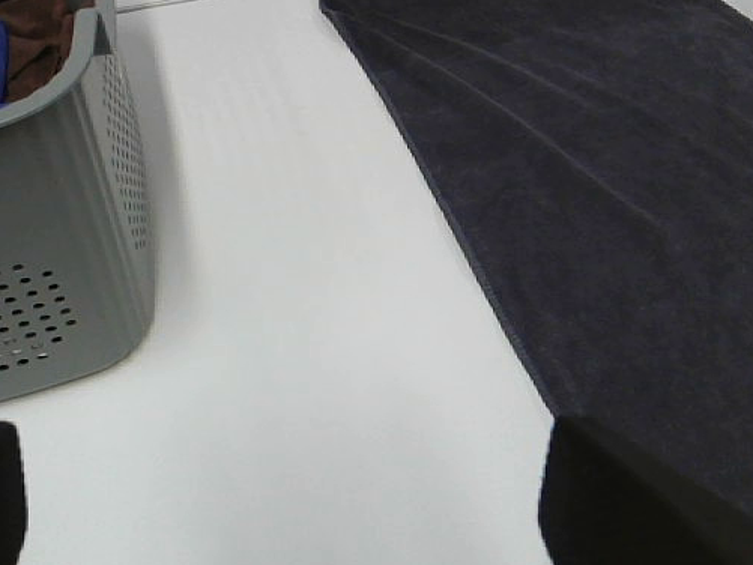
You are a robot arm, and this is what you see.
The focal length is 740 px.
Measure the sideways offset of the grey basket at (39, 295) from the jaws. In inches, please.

Left: 4.5 in.

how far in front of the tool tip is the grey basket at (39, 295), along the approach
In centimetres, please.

23.3 cm.

